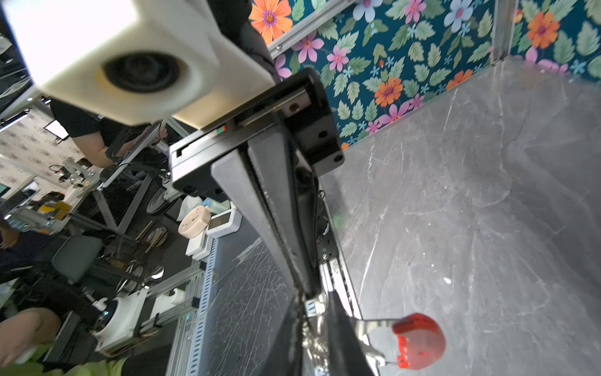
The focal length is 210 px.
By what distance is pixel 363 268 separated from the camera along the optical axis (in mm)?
514

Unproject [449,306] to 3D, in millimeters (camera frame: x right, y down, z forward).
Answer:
(254, 222, 400)

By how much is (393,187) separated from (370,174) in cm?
9.2

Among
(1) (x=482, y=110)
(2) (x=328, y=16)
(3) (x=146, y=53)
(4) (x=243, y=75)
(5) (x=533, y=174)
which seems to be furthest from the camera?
(1) (x=482, y=110)

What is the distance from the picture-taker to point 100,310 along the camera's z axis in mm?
733

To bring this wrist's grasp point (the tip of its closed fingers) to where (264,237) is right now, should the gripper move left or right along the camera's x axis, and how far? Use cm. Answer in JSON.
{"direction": "left", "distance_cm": 2.4}

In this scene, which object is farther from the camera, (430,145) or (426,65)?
(426,65)

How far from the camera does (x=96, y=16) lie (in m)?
0.044

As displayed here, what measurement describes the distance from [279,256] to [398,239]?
0.478 m

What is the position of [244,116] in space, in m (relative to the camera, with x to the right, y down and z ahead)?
(-0.040, -0.035, 0.121)

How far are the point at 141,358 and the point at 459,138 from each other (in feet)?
3.844

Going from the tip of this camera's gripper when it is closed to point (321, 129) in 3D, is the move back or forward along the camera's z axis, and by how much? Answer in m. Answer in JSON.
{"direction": "forward", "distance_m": 0.042}

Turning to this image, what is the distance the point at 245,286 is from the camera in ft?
2.099

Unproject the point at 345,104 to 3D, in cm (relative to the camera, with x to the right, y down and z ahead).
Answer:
(10.9, -25.9, 75.1)

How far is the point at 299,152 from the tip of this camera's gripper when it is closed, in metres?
0.075

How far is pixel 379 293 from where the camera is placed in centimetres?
46.8

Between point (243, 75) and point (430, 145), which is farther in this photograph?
point (430, 145)

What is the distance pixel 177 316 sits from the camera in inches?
27.35

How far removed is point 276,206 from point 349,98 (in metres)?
0.709

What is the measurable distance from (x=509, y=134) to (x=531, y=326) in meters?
0.412

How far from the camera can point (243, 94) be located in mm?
115

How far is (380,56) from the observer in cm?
67.3

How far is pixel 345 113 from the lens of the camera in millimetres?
773

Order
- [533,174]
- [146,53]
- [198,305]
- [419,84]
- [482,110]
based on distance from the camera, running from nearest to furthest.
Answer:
[146,53] < [533,174] < [482,110] < [198,305] < [419,84]

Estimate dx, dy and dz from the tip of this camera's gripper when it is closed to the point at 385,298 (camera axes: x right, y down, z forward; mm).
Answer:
(152, 186, 363)

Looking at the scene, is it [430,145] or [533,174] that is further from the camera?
[430,145]

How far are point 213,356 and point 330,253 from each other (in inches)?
15.87
